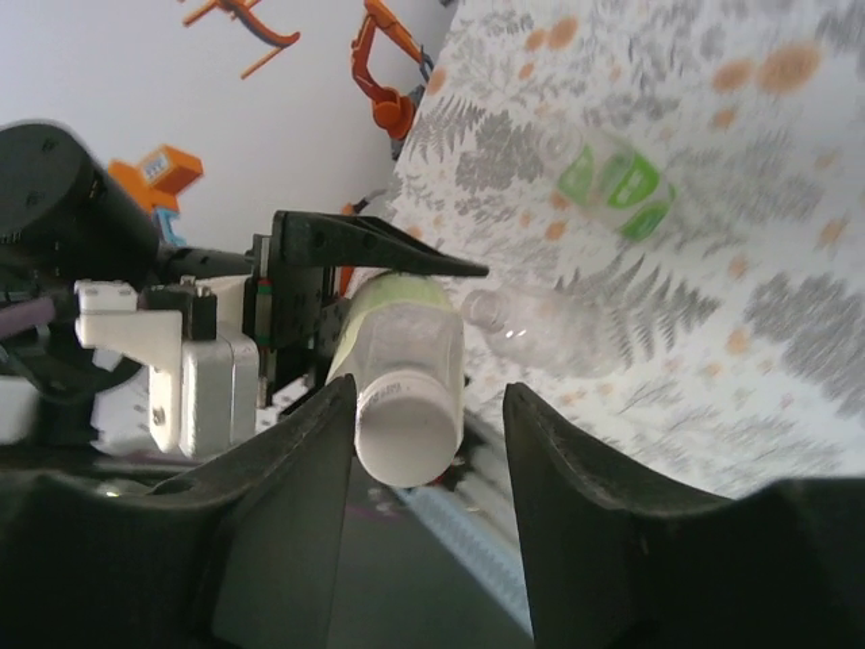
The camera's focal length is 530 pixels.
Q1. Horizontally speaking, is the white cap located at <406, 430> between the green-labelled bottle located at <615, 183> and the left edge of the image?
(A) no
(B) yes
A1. (B)

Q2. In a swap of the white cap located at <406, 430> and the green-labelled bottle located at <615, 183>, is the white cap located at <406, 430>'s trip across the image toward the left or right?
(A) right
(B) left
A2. (A)

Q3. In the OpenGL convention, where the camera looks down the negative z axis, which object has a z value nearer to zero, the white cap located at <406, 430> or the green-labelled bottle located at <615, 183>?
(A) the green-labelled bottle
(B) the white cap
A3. (B)

